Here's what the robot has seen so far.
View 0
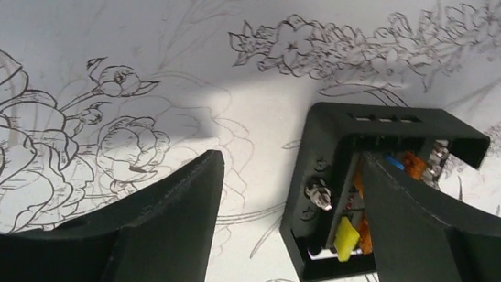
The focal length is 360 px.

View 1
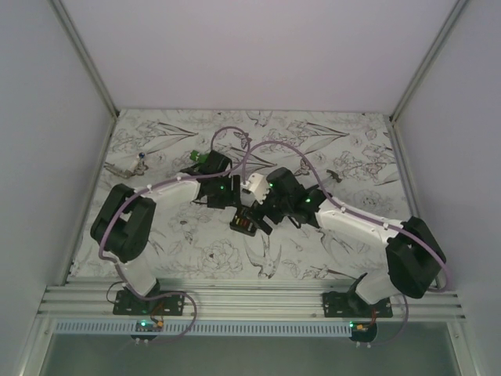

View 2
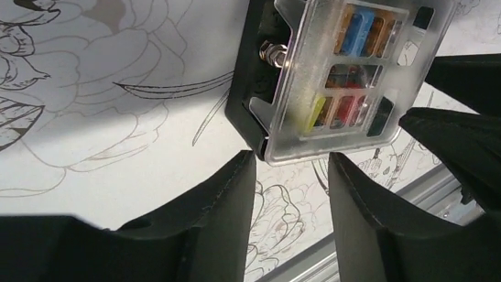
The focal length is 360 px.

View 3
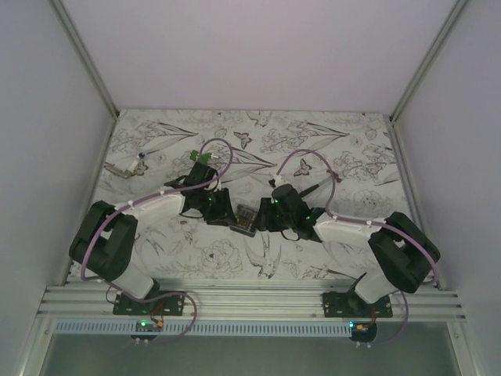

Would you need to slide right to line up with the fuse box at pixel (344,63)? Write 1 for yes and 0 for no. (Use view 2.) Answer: 1
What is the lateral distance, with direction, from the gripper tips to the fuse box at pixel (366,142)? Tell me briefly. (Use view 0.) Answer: Roughly 3.8 centimeters to the right.
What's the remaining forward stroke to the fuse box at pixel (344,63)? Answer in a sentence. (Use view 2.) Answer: I'd say 2.9 centimeters.
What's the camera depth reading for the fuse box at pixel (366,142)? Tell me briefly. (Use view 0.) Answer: Looks like 15.4 centimeters.
